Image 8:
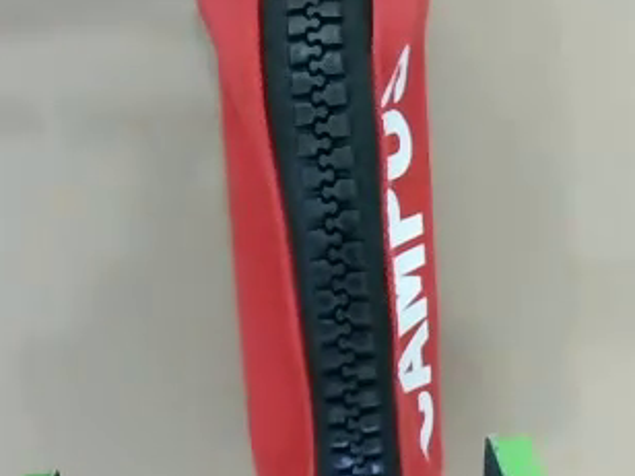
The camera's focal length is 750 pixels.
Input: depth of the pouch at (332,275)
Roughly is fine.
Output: Close to 193mm.
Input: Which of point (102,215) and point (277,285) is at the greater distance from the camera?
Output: It would be point (102,215).
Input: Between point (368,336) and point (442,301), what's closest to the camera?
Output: It's point (368,336).
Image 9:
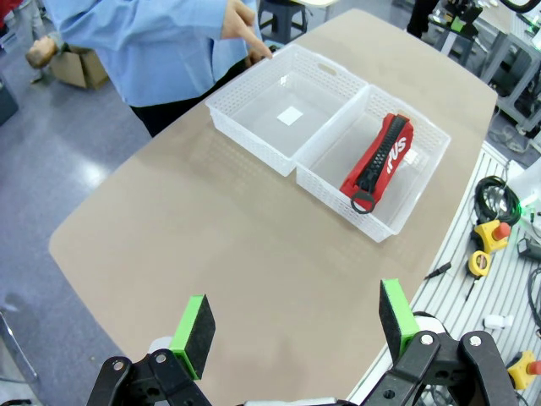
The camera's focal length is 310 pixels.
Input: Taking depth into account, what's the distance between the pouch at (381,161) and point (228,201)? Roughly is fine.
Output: Looks like 281mm.
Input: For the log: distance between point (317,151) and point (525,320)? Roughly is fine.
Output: They're about 735mm apart.
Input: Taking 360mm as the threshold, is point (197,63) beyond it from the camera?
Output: yes
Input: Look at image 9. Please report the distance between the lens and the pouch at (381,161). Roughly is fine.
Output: It's 494mm away.
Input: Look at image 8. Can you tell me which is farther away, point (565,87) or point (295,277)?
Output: My answer is point (565,87).
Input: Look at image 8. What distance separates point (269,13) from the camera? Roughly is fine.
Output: Close to 193mm.
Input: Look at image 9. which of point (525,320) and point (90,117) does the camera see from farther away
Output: Point (90,117) is further.
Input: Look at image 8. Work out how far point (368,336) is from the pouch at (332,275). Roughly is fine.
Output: About 19mm apart.
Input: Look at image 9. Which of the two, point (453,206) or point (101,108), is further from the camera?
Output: Probably point (101,108).
